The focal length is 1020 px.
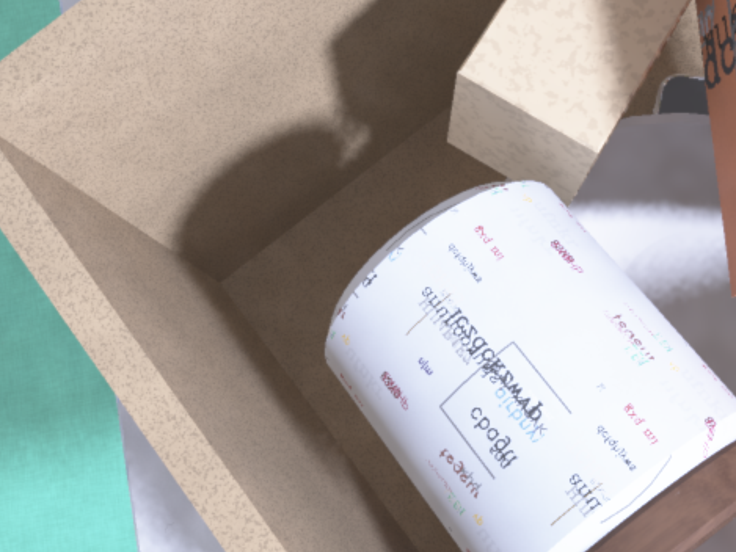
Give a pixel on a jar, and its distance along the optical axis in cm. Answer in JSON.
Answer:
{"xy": [542, 405], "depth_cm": 25.8}

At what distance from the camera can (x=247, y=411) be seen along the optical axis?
327mm

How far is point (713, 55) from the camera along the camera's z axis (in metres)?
0.30

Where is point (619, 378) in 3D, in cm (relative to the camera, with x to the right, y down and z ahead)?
(6.5, 2.7, 25.9)

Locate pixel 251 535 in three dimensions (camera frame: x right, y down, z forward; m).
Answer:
(-0.028, 0.063, 0.248)

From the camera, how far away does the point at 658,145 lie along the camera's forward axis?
36.1 centimetres

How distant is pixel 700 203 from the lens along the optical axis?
0.38 meters

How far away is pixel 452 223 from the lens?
0.28 meters

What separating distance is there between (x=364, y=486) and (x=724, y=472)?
0.22 meters

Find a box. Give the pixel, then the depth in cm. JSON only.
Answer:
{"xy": [570, 49], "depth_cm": 29.3}

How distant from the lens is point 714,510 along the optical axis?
24.6 centimetres

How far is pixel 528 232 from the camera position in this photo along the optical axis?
0.28 meters

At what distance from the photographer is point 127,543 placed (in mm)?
1235
